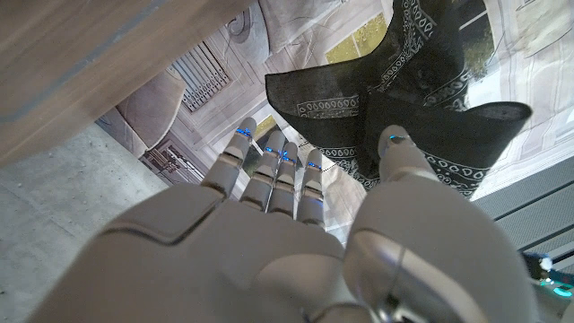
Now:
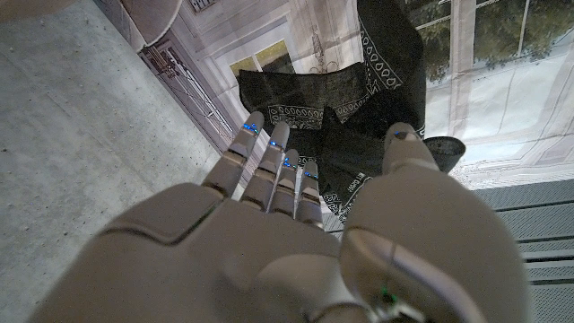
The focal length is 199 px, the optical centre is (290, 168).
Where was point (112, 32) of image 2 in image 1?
[113, 147]
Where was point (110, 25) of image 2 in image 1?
[111, 142]
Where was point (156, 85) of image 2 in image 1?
[155, 184]
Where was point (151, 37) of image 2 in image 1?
[152, 141]
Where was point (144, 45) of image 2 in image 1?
[146, 149]
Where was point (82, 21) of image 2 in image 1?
[87, 144]
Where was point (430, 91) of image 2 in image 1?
hidden
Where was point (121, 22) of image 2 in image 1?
[124, 136]
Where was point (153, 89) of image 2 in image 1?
[153, 187]
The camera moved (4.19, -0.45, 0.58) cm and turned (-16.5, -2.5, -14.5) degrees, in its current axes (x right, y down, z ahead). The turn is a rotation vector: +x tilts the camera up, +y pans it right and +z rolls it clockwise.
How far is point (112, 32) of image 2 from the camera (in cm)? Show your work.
Match in image 1: (113, 147)
Lens distortion: small, but non-square pixels can throw off triangulation
Depth ≈ 56.1 cm
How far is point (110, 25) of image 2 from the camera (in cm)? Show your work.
Match in image 1: (111, 142)
Lens distortion: small, but non-square pixels can throw off triangulation
Depth ≈ 56.1 cm
